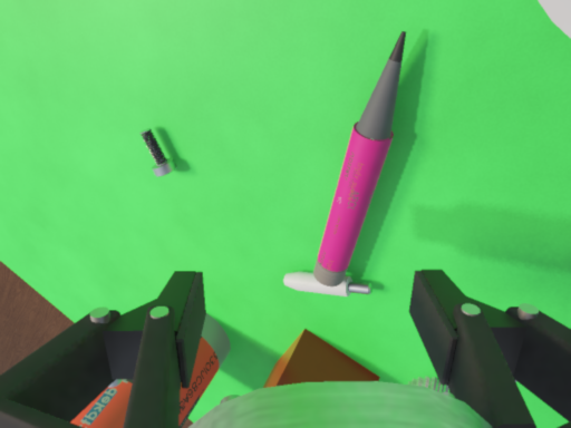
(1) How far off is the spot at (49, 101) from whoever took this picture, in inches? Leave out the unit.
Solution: 9.2
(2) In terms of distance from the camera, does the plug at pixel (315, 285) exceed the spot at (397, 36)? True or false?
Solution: true
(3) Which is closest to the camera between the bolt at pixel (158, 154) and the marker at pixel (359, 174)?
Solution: marker
